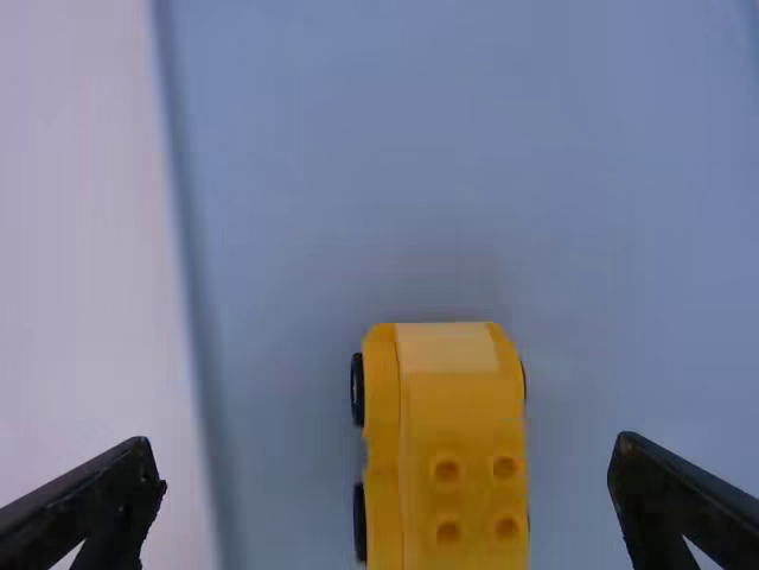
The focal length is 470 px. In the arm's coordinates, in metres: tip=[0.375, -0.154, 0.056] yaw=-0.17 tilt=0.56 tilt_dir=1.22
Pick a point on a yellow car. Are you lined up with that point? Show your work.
Yellow car: at (458, 404)
Spot straight below the gripper: (368, 421)
Error right in the image ~ 0.024 m
Error up in the image ~ 0.006 m
Image right, in the arm's axes = (cos(yaw), sin(yaw)) = (cos(-0.17), sin(-0.17)) = (0.986, -0.169)
Image up, in the arm's axes = (-sin(yaw), cos(yaw)) = (0.169, 0.986)
Move = error right * image right + error up * image up = 0.024 * (0.986, -0.169) + 0.006 * (0.169, 0.986) = (0.025, 0.002) m
Target = tip + move = (0.375, -0.154) + (0.025, 0.002) = (0.400, -0.152) m
Length of the move = sqrt(0.025**2 + 0.002**2) = 0.025 m
Lined up (within 0.02 m)? 0.025 >= 0.02, so no
